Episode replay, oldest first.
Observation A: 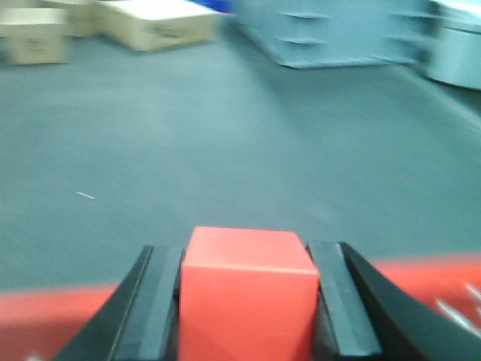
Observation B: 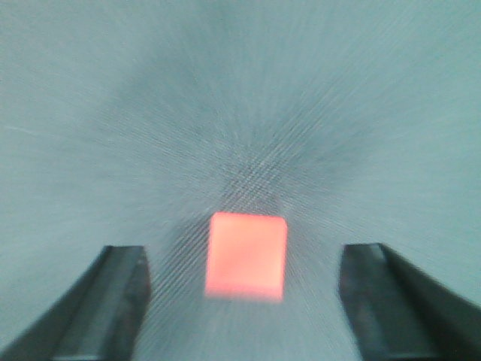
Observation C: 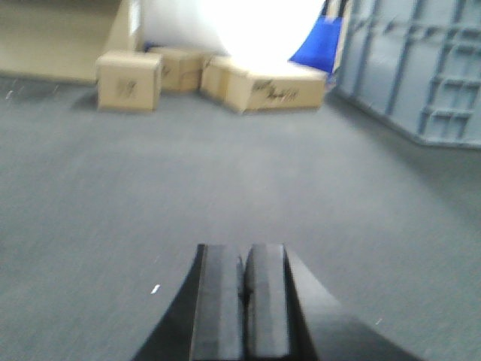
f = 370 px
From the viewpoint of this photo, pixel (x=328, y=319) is 78mm away.
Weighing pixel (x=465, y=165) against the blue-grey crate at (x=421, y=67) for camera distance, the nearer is pixel (x=465, y=165).
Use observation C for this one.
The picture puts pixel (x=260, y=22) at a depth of 1113mm.
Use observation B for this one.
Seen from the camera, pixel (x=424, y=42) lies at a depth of 227mm.
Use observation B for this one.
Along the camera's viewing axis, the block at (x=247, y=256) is 186mm out.
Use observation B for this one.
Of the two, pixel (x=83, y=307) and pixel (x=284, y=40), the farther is pixel (x=284, y=40).
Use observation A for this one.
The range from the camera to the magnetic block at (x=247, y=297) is 87mm.
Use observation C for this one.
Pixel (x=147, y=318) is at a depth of 295mm.
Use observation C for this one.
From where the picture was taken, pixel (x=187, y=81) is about 1003mm away.
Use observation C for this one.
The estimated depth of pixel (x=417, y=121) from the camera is 790mm.
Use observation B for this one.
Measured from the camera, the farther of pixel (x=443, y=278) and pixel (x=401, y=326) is pixel (x=443, y=278).
